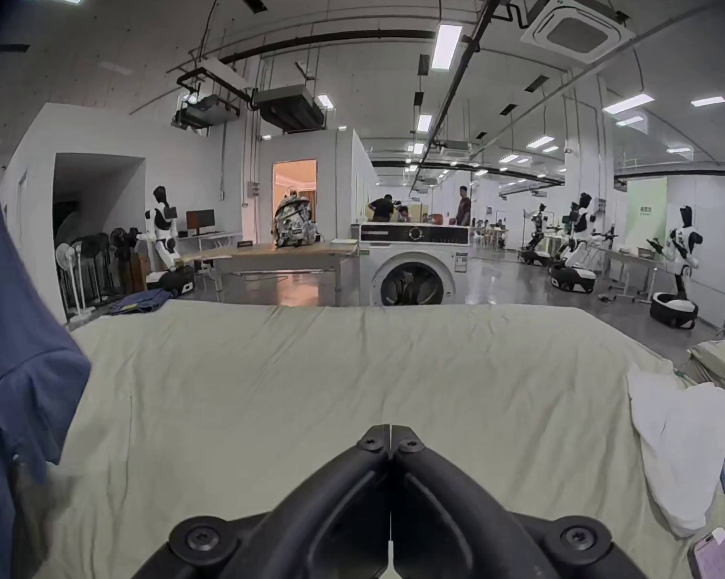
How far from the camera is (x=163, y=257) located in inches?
125.26

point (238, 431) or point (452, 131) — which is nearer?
point (238, 431)

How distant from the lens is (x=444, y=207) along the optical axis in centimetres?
697.9

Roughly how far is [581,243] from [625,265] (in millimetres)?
1627

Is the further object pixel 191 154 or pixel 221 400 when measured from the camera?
pixel 191 154

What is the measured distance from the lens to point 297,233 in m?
1.396

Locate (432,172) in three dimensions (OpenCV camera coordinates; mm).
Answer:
(1884, -3287, 6966)

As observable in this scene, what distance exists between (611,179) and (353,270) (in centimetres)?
697.1

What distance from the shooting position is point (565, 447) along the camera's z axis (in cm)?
27.0

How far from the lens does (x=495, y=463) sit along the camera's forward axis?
27.6 centimetres

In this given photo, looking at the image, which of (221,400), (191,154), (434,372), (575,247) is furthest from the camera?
(191,154)

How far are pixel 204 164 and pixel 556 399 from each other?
22.857ft

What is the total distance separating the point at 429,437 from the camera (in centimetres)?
34.1

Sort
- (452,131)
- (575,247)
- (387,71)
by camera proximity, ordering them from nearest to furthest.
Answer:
(575,247) → (387,71) → (452,131)

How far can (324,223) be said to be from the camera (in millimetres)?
6347

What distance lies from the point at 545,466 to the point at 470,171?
7775 mm

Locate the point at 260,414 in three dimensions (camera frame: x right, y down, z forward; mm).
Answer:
(-173, 202, 398)

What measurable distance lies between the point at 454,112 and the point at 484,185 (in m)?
2.561

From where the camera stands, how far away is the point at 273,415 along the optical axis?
0.397m

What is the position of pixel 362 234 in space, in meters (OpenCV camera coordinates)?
(-0.005, -0.290, 1.420)

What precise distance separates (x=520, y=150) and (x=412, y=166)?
323.4cm

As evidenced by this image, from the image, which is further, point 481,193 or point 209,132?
point 481,193

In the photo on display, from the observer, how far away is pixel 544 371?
1.532 feet
